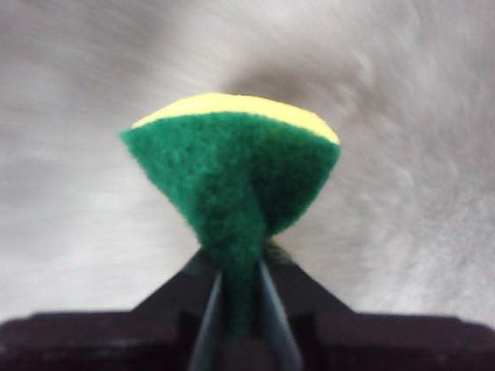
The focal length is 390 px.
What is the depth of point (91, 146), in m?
0.171
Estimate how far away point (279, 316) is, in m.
0.078
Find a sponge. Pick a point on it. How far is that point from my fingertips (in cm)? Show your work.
Where the fingertips would meet: pixel (239, 236), depth: about 13.4 cm
Sponge: pixel (242, 163), depth: about 10.1 cm
Forward = object depth - fingertip depth = 10.1 - 13.4 = -3.3 cm
Right of the fingertips: about 0.1 cm
Down from the fingertips: about -2.5 cm
Total distance = sqrt(forward^2 + right^2 + down^2) = sqrt((-3.3)^2 + 0.1^2 + (-2.5)^2) = 4.1 cm
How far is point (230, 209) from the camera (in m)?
0.100
